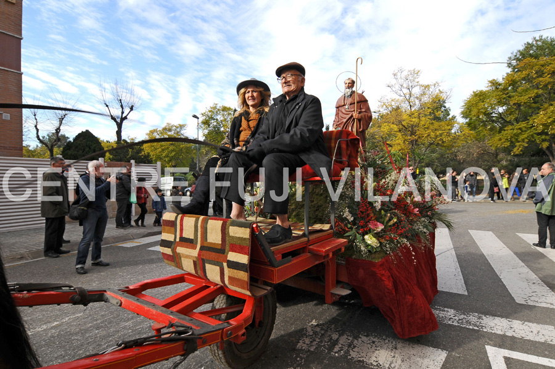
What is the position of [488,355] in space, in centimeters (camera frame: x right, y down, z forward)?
(177, 144, 256)

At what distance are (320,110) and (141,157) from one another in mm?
23852

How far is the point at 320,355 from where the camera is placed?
255 cm

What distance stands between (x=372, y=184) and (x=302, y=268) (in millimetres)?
1367

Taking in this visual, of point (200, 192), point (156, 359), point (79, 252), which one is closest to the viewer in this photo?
point (156, 359)

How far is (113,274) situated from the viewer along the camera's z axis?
4.97m

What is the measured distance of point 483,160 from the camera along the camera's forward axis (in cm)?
3462

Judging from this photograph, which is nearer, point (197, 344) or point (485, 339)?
point (197, 344)

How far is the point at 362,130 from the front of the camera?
5.48 metres

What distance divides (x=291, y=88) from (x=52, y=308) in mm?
3809

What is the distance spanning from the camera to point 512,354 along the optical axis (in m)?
2.57

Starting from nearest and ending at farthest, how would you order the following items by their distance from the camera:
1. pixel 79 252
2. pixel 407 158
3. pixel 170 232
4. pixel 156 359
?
1. pixel 156 359
2. pixel 170 232
3. pixel 407 158
4. pixel 79 252

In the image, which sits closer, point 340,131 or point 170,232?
point 170,232

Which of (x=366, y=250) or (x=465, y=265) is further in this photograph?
(x=465, y=265)

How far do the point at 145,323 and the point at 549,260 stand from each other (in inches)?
268

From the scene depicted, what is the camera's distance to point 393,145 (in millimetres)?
22812

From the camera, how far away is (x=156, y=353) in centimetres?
136

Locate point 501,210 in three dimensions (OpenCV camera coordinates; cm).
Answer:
(947, 111, 1284)

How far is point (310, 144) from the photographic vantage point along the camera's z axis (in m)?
2.74

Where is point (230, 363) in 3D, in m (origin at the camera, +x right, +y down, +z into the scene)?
(-0.33, 1.27, 2.15)

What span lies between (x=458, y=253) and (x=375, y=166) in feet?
12.5

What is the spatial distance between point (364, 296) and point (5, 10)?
19.0m

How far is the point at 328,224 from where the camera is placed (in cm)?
323
